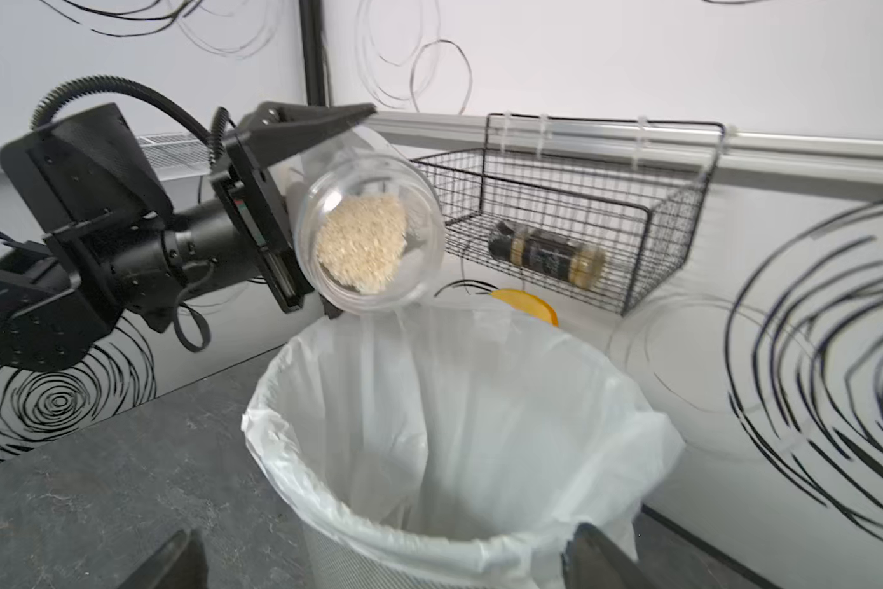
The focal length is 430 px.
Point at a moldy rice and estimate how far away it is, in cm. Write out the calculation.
Position in the image: (362, 244)
Edges: (324, 222), (402, 254)
Span in pixels = √((402 - 324)² + (254 - 222)²) = 84 px
Actual span ≈ 4.4 cm
Depth = focal length × actual span / span in pixels = 430 × 4.4 / 84 = 22.5 cm
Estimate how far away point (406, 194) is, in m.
0.222
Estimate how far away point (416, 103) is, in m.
0.694
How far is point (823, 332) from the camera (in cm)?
40.4
